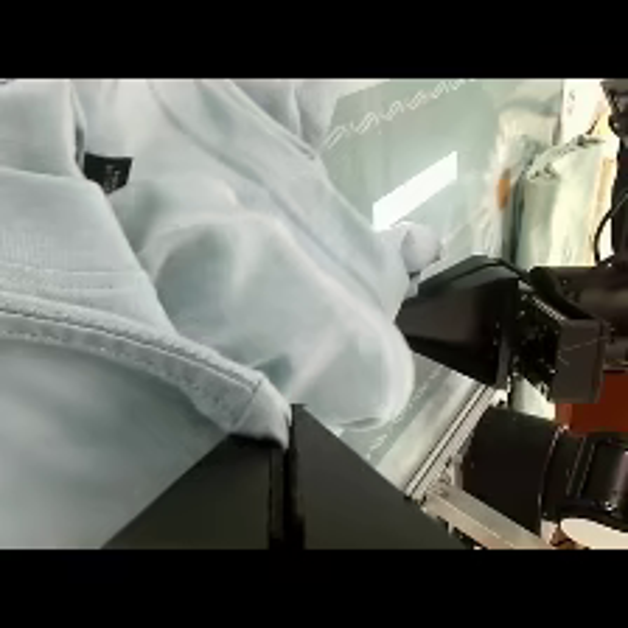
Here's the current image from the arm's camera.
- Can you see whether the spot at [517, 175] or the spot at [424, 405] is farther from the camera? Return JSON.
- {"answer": "spot at [517, 175]"}
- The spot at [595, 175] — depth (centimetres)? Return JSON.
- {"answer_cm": 76.6}
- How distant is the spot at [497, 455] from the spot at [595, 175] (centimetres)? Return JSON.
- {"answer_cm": 36.4}
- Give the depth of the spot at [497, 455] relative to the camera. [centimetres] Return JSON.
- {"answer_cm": 61.2}
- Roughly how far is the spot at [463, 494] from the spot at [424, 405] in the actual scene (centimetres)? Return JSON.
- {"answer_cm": 9.8}
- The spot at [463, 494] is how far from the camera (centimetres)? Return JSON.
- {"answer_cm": 58.8}
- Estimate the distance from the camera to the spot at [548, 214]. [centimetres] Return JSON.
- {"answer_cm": 65.7}
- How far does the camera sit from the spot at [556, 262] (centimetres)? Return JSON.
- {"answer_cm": 69.9}
